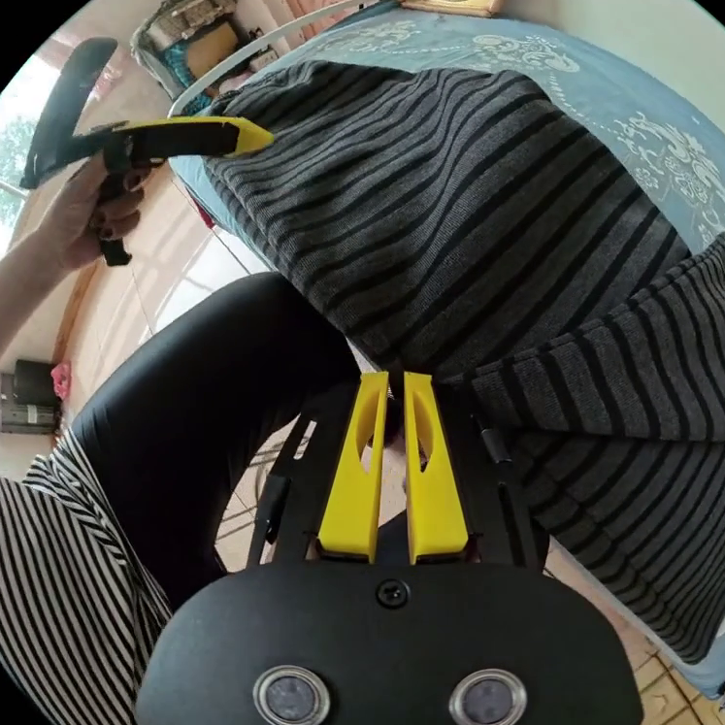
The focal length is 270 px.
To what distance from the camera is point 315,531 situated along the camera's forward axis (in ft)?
0.19

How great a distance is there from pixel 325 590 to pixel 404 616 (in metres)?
0.02

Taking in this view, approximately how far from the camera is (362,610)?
0.124 feet

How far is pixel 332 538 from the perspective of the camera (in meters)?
0.06

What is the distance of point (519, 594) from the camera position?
3.6 centimetres

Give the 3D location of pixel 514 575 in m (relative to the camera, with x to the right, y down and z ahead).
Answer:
(0.031, 0.044, 0.039)

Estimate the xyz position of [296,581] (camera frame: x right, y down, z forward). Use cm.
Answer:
(-1.5, 4.3, 4.3)

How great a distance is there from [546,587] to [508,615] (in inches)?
0.44

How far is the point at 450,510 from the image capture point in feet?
0.20

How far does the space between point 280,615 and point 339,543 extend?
23 mm

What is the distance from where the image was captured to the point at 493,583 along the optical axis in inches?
1.53

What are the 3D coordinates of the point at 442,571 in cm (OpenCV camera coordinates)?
(1.5, 4.2, 4.3)

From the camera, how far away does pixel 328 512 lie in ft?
0.21

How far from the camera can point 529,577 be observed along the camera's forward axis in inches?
1.50

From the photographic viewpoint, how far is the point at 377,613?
0.04 meters
